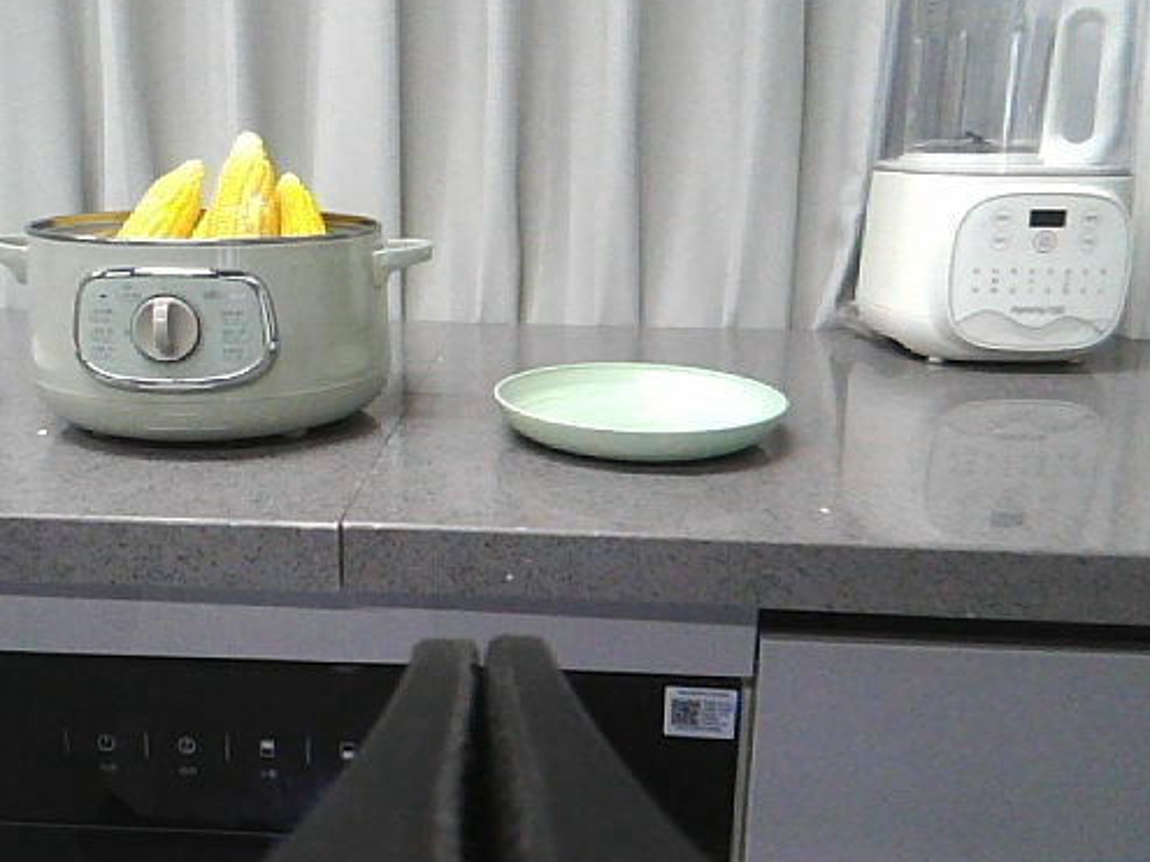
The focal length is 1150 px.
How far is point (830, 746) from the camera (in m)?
0.64
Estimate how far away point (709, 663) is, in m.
0.64
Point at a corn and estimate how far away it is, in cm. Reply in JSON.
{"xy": [224, 196], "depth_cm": 80.7}
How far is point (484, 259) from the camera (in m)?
1.21
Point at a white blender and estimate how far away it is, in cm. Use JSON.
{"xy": [1002, 147], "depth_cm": 101.5}
